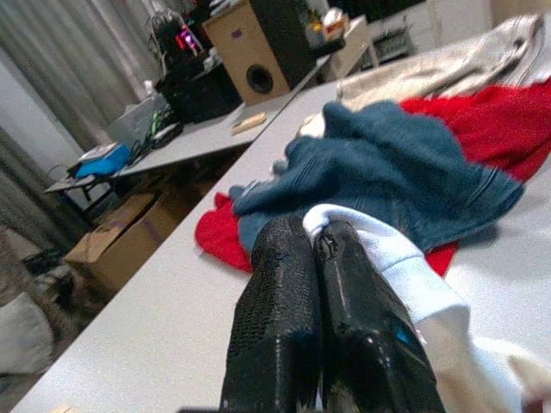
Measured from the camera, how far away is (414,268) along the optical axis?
103 mm

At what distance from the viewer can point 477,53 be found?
68.5cm

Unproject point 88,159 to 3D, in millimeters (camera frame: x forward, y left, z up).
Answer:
(1375, 756, 191)

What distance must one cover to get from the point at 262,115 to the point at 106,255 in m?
0.726

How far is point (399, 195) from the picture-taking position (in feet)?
1.390

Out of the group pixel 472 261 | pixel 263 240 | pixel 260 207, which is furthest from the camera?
pixel 260 207

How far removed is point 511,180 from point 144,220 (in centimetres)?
122.2

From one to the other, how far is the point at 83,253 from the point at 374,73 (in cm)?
115.3

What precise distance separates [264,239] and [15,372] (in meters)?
1.253

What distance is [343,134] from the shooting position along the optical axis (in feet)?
1.735

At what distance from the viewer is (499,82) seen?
0.623m

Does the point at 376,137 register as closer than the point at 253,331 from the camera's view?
No

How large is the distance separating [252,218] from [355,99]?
404 mm

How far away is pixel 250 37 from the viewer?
1128 millimetres

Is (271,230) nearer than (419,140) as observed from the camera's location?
Yes

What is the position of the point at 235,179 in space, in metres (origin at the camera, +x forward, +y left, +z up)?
(0.799, 0.097, 0.064)

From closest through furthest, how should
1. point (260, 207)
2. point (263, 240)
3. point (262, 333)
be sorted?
point (262, 333)
point (263, 240)
point (260, 207)

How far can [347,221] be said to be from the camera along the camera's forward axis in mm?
96

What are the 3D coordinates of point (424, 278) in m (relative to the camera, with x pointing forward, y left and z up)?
(0.100, -0.042, -0.021)

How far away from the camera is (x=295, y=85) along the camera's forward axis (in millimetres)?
1214

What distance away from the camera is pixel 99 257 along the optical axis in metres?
1.196

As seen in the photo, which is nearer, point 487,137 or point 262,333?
point 262,333

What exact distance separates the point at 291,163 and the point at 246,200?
0.104 m
